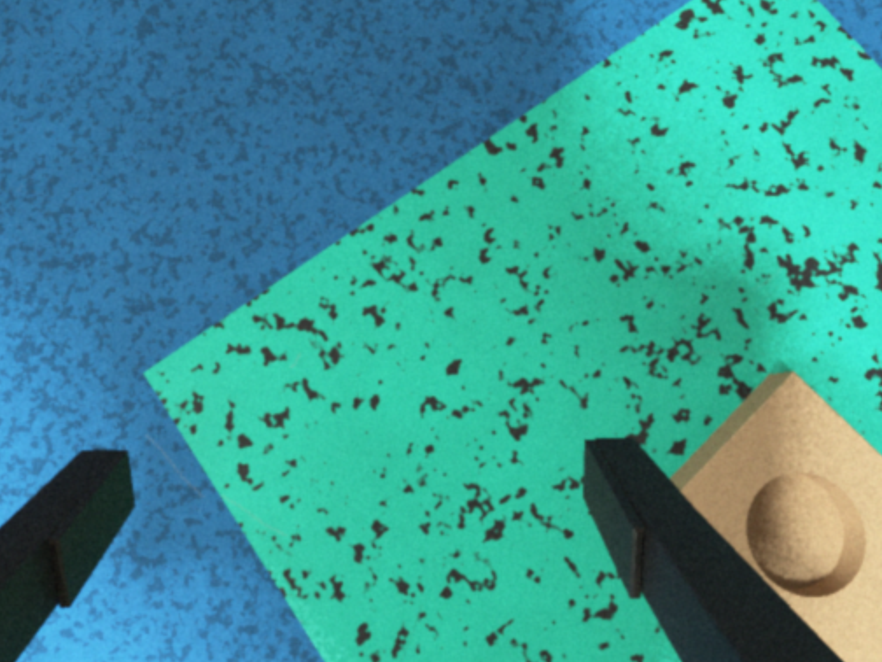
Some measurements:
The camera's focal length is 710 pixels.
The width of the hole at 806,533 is 3.6 centimeters.
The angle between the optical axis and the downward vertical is 8 degrees.
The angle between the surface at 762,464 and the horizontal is 0 degrees.
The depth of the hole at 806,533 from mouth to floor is 1.1 centimeters.
